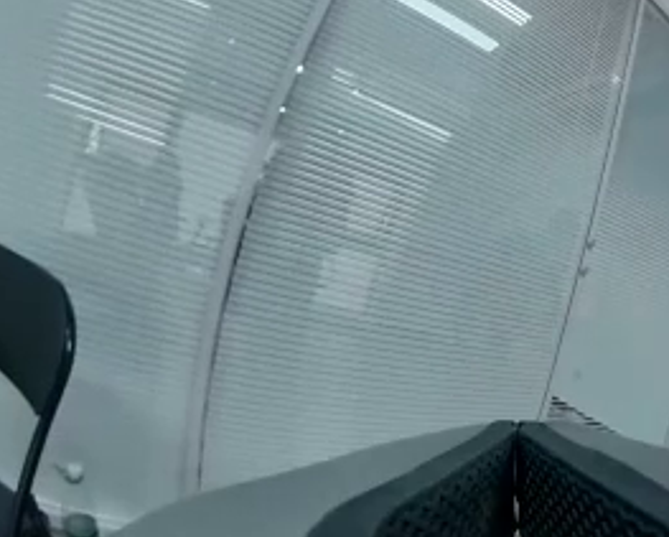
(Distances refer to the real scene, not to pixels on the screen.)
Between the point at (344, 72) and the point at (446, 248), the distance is 567 mm.
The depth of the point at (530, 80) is 1052 mm.
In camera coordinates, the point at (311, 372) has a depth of 1096 mm.
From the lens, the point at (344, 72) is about 996 mm away.
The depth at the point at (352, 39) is 983 mm.
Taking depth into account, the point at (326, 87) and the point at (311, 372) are 753 mm apart.
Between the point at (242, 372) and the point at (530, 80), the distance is 1223 mm.
